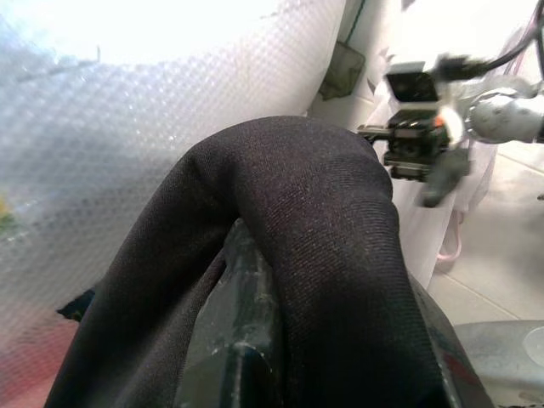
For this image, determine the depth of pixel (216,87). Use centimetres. 30.9
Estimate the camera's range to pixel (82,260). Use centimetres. 28.0
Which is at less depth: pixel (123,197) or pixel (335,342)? pixel (335,342)
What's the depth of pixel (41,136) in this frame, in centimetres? 21.3
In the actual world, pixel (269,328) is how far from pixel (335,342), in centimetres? 1.1
